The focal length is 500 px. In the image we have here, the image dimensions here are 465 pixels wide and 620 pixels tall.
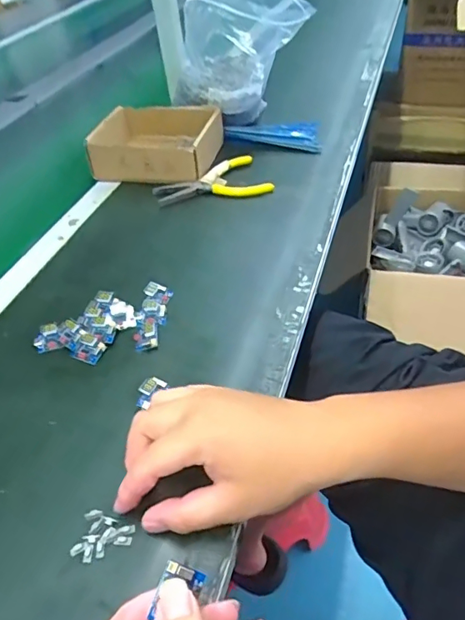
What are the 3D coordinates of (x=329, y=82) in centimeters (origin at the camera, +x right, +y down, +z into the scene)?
(26.1, -61.3, 134.0)

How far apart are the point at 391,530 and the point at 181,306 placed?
29.6 centimetres

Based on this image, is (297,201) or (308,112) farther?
(308,112)

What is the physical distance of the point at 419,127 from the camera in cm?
174.0

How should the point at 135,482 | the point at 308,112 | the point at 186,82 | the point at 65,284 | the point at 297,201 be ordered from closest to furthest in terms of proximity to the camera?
the point at 135,482 → the point at 65,284 → the point at 297,201 → the point at 186,82 → the point at 308,112

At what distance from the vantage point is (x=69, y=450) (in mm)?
387

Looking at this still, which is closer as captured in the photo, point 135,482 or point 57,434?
point 135,482

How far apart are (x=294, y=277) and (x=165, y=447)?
269mm

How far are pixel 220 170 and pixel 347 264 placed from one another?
0.942 meters

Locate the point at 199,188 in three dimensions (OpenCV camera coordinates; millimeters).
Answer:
(-44, -164, 673)

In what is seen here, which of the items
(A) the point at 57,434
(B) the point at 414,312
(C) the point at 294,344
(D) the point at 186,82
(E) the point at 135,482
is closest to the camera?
(E) the point at 135,482

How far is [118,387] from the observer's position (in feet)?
1.430

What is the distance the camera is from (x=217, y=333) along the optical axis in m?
0.476

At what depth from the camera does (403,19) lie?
156.8cm

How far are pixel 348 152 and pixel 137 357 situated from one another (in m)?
0.459

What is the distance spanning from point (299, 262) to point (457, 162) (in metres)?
1.168

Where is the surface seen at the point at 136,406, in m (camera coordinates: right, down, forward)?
(-0.080, 0.080, 0.414)

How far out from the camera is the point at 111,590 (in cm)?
31.3

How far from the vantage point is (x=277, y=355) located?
17.52 inches

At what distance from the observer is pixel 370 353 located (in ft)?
1.687

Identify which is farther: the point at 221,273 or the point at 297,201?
the point at 297,201

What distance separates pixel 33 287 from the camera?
0.550 metres

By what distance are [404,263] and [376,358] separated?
662mm
